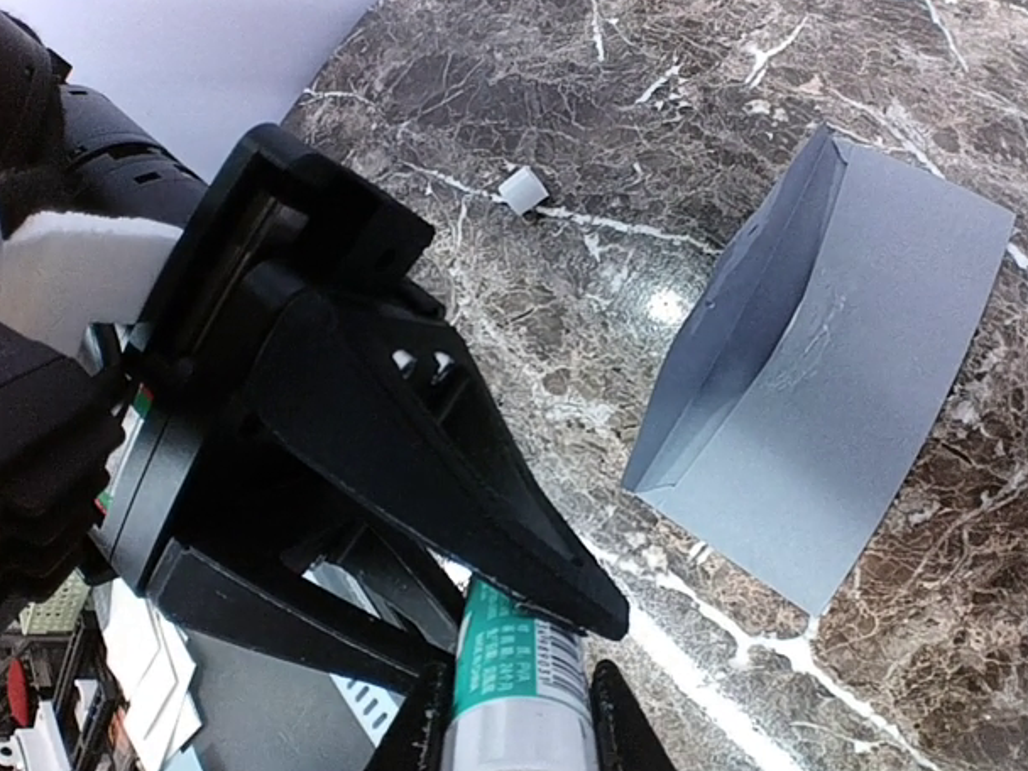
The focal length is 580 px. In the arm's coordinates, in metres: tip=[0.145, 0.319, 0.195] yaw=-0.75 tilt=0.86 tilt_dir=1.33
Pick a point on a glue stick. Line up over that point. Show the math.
Glue stick: at (519, 736)
Spot straight below the gripper: (519, 686)
Gap right in the image ≈ 0.013 m
Gap up in the image ≈ -0.001 m
Image right, in the arm's axes = (cos(yaw), sin(yaw)) = (cos(-0.75), sin(-0.75)) = (0.732, -0.682)
Image up, in the arm's axes = (-sin(yaw), cos(yaw)) = (0.682, 0.732)
Move = gap right * image right + gap up * image up = 0.013 * (0.732, -0.682) + (-0.001) * (0.682, 0.732) = (0.009, -0.010) m
New position = tip + move = (0.145, 0.319) + (0.009, -0.010) = (0.154, 0.309) m
Length of the move = sqrt(0.009^2 + (-0.010)^2) = 0.013 m
Lined up before the move (within 0.02 m)? 0.013 < 0.02, so yes
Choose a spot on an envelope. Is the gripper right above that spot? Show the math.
Envelope: at (809, 372)
Spot straight below the gripper: (519, 686)
Gap right in the image ≈ 0.053 m
Gap up in the image ≈ 0.100 m
Image right, in the arm's axes = (cos(yaw), sin(yaw)) = (cos(-0.75), sin(-0.75)) = (0.732, -0.682)
Image up, in the arm's axes = (-sin(yaw), cos(yaw)) = (0.682, 0.732)
Move = gap right * image right + gap up * image up = 0.053 * (0.732, -0.682) + 0.100 * (0.682, 0.732) = (0.107, 0.037) m
New position = tip + move = (0.145, 0.319) + (0.107, 0.037) = (0.252, 0.356) m
Length of the move = sqrt(0.107^2 + 0.037^2) = 0.113 m
Lined up (within 0.02 m)? 0.113 >= 0.02, so no
